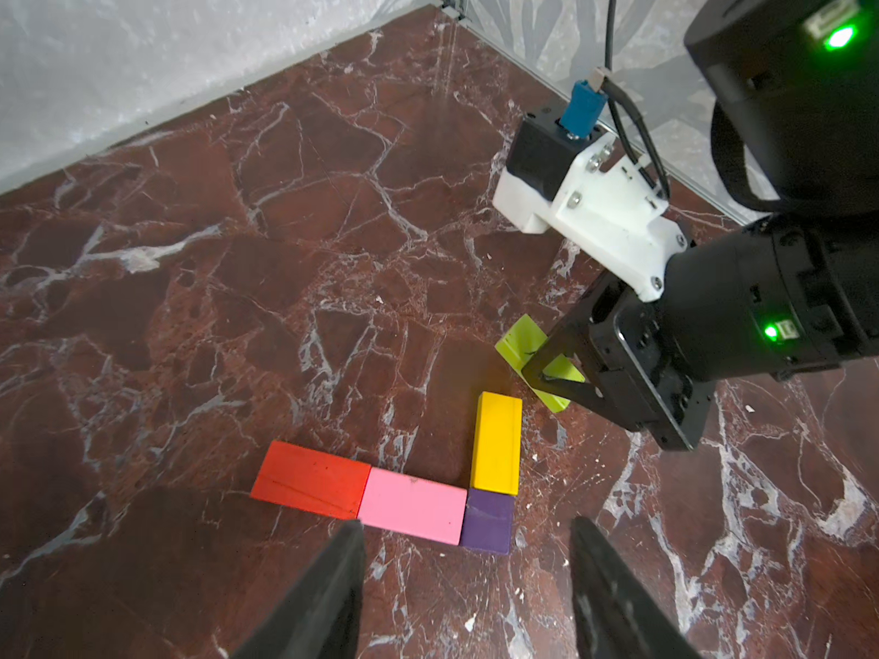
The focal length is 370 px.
> Estimate the purple cube's real width, not how big it looks in the image. Tell me briefly.
The estimated width of the purple cube is 3.0 centimeters.
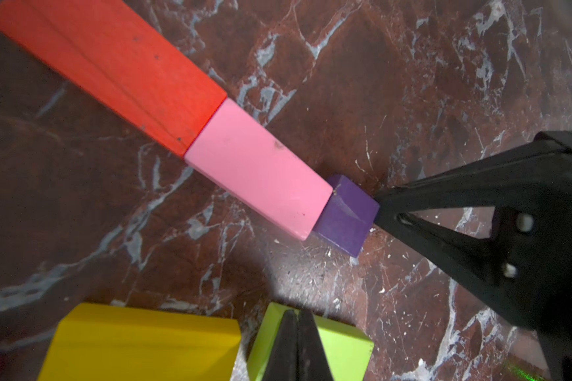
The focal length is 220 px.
> Estimate the pink bar at (257,177)'s real width, not how big it looks in the image. Tell me briefly.
The estimated width of the pink bar at (257,177) is 2.9 centimeters.
